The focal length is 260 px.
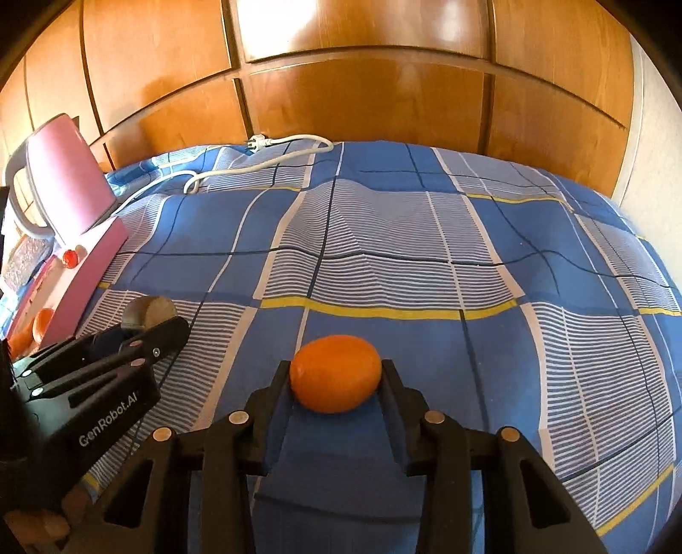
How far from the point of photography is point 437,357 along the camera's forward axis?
126 millimetres

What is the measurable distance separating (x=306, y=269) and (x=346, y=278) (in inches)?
1.16

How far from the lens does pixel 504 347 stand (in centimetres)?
12.1

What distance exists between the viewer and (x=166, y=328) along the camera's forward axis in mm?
127

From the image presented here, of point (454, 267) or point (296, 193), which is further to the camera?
point (296, 193)

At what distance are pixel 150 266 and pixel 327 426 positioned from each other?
0.703 feet

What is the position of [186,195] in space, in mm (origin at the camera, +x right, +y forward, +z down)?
(-177, 258, -120)

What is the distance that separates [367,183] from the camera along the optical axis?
25.4cm

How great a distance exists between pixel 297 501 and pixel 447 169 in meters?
0.347

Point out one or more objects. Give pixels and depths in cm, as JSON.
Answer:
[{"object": "orange", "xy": [336, 373], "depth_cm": 9.8}]

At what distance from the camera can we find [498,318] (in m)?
0.135

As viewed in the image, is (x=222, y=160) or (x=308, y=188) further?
(x=222, y=160)

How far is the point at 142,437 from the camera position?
0.325ft

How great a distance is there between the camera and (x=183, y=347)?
14.1cm

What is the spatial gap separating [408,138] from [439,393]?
38.8 centimetres

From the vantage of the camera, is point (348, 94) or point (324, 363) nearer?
point (324, 363)

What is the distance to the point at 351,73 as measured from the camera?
281 mm

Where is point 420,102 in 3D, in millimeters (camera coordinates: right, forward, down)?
(130, 301, -294)
